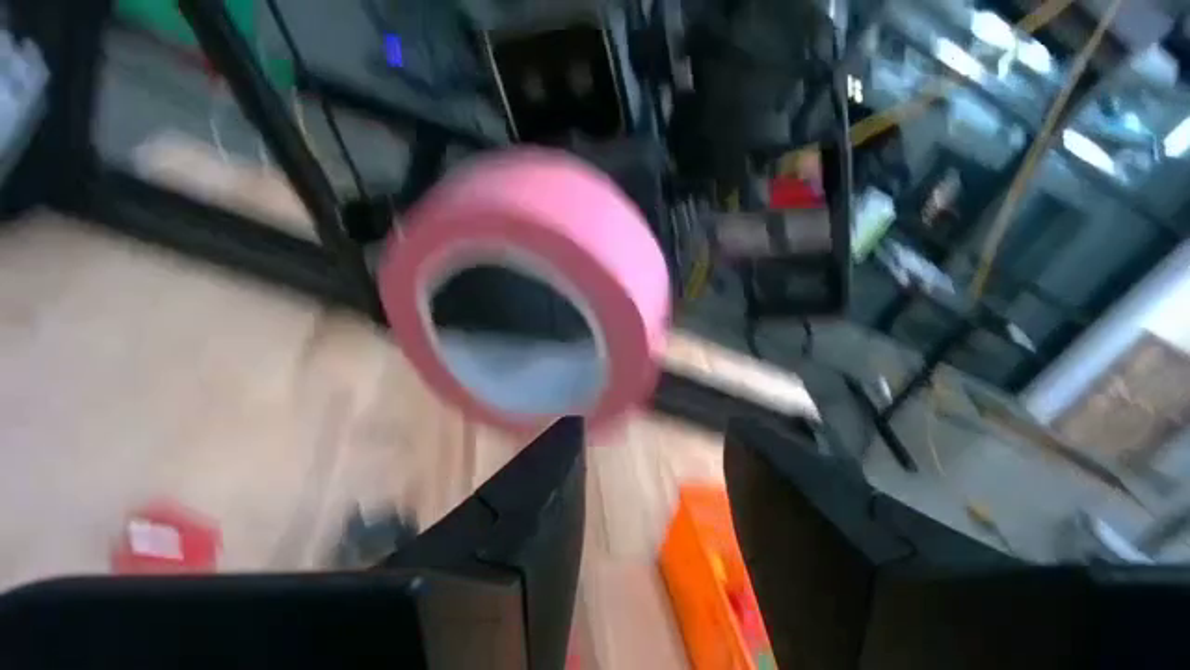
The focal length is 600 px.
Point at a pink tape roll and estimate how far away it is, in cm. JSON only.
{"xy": [527, 213], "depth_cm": 10.3}
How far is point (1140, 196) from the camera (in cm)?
366.3
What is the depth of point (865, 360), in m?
3.914
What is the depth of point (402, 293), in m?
0.122
